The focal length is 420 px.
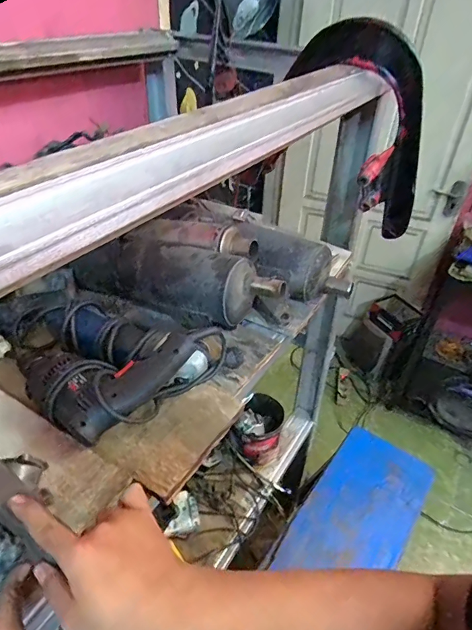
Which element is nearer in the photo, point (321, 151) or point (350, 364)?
point (321, 151)

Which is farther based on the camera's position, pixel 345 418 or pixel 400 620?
pixel 345 418

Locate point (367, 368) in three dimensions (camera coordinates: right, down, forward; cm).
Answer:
(62.9, 25.6, 199.4)

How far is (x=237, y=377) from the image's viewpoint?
0.648 meters

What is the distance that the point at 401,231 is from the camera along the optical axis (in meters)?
0.747

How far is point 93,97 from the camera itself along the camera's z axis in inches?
35.12

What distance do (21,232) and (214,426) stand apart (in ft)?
1.353

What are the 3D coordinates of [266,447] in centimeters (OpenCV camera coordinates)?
(8.0, 34.8, 109.3)

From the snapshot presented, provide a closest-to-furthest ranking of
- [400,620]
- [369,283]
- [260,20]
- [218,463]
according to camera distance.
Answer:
[400,620], [218,463], [260,20], [369,283]

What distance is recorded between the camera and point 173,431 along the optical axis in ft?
1.846

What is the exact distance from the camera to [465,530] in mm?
1487

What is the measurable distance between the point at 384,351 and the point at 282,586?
167.1cm

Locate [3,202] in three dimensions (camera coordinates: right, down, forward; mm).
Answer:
(-122, -59, 219)

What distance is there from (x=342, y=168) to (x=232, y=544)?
90.3cm

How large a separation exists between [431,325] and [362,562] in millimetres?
1165

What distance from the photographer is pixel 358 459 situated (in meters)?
1.162

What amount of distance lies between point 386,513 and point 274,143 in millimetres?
1017

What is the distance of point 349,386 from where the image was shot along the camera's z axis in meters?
1.982

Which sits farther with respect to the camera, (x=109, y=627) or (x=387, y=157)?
(x=387, y=157)

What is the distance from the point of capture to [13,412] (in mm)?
579

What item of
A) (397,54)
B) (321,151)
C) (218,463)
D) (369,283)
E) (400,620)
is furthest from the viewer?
(369,283)

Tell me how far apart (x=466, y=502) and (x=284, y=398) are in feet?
2.691

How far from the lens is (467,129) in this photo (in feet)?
5.608
